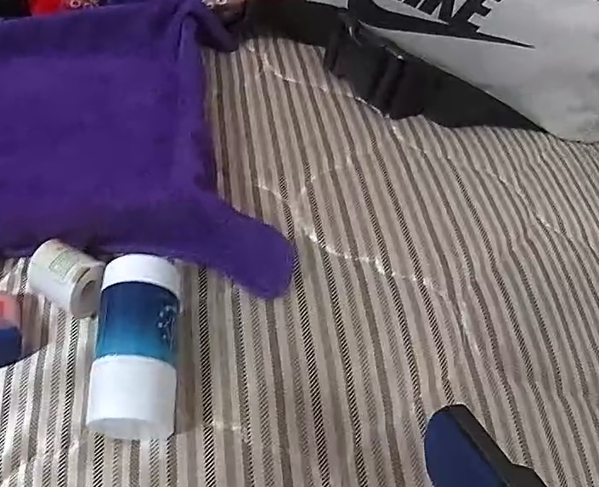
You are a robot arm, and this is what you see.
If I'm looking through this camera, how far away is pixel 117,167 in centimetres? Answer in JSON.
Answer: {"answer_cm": 29.3}
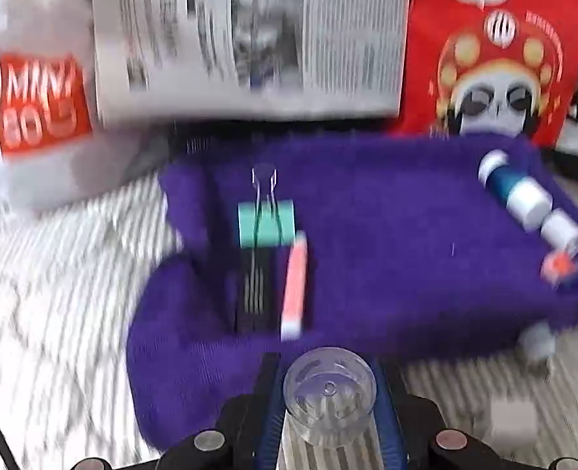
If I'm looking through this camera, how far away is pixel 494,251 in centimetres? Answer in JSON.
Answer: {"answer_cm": 29.0}
